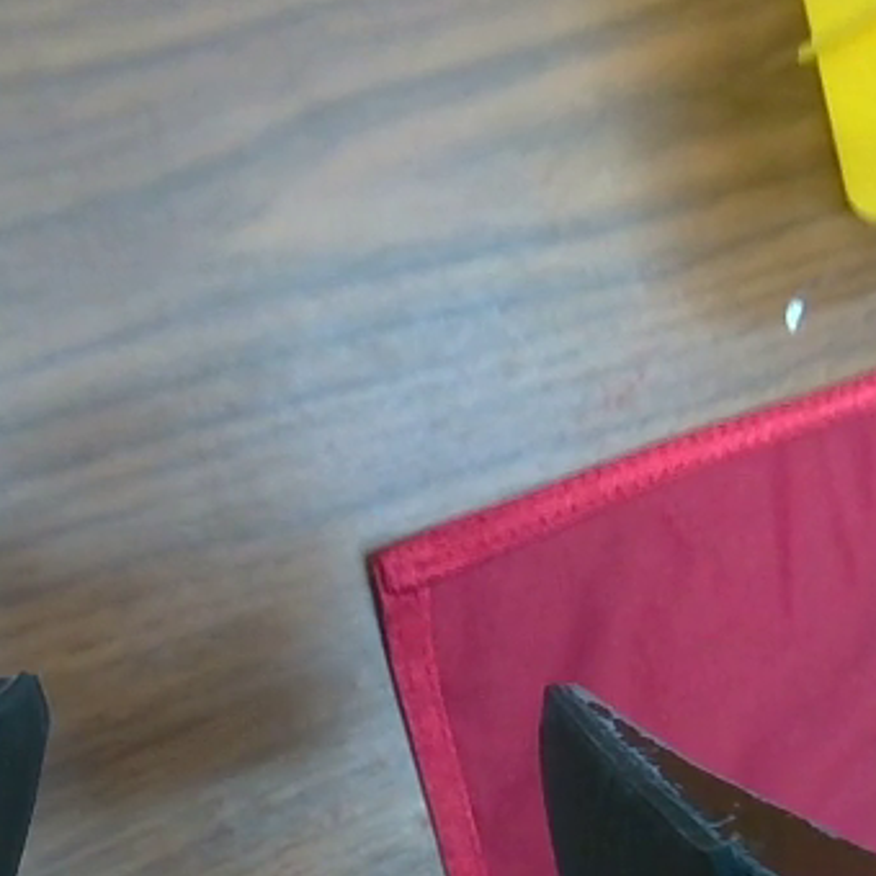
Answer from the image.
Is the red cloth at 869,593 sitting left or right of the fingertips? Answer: right
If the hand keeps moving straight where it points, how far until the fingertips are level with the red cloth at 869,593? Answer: 6.2 cm
